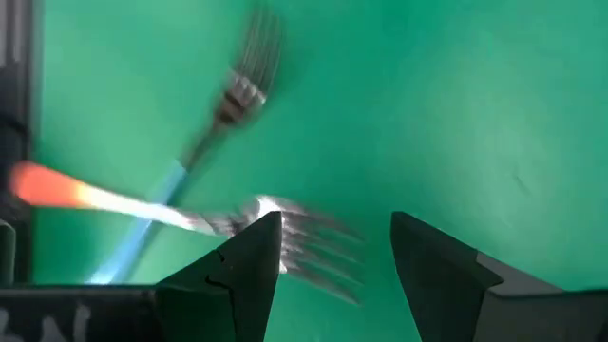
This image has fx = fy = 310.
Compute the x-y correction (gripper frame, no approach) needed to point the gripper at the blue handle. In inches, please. Left by 4.3 inches, down by 1.8 inches.
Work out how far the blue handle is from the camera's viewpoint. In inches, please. 6.1 inches.
